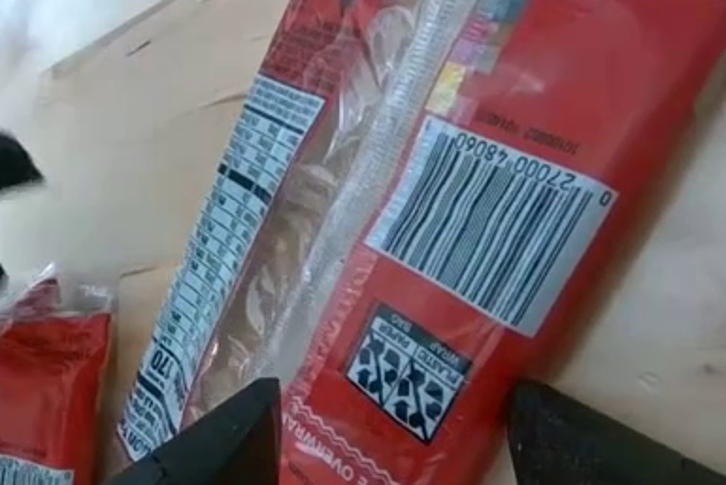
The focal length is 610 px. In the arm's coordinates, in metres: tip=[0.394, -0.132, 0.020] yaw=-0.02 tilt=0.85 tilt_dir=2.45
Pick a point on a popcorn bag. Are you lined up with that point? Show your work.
Popcorn bag: pixel (478, 89)
Going straight down, the gripper lands at: (418, 407)
Error right in the picture ≈ 0.013 m
Error up in the picture ≈ 0.058 m
Picture right, in the arm's axes = (cos(yaw), sin(yaw)) = (cos(-0.02), sin(-0.02)) = (1.000, -0.020)
Picture up, in the arm's axes = (-sin(yaw), cos(yaw)) = (0.020, 1.000)
Move = error right * picture right + error up * picture up = 0.013 * (1.000, -0.020) + 0.058 * (0.020, 1.000) = (0.014, 0.058) m
Goal = tip + move = (0.394, -0.132) + (0.014, 0.058) = (0.408, -0.074) m
Length of the move = sqrt(0.014^2 + 0.058^2) = 0.060 m
Lined up (within 0.02 m)? 0.060 >= 0.02, so no
